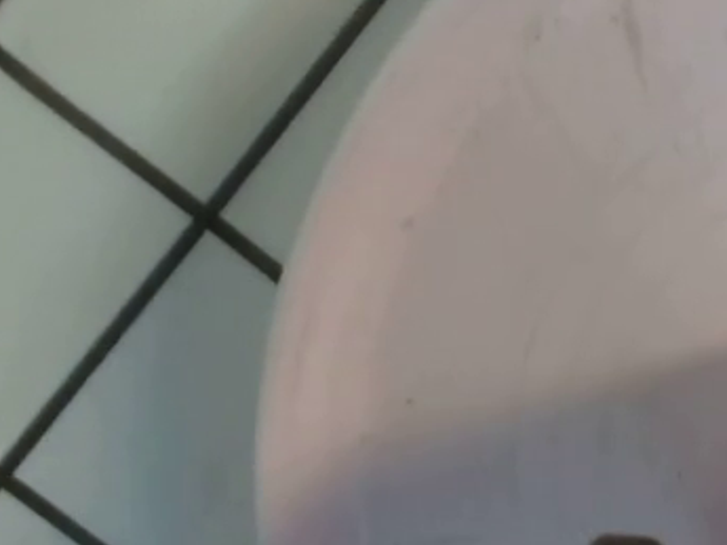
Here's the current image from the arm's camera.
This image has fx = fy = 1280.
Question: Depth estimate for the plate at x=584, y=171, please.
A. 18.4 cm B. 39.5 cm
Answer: A

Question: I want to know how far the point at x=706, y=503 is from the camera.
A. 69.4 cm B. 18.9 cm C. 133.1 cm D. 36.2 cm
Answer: B

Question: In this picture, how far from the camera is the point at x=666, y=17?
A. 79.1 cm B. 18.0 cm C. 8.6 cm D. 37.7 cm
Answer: B

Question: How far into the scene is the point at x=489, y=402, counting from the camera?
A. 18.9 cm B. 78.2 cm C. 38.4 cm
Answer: A

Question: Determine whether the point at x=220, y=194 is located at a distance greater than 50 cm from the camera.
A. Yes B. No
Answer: B

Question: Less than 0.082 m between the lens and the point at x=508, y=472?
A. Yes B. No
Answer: B

